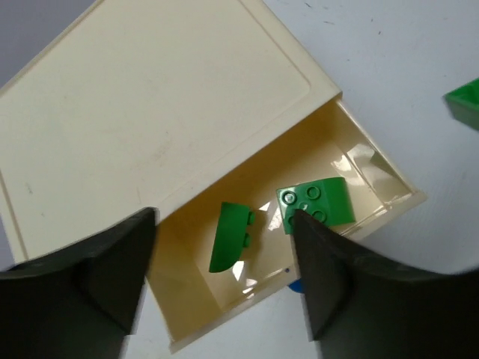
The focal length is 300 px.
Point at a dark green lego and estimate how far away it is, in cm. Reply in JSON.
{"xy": [323, 198], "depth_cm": 19.3}
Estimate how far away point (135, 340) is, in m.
0.42
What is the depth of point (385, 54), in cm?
37.7
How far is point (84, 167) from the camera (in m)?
0.19
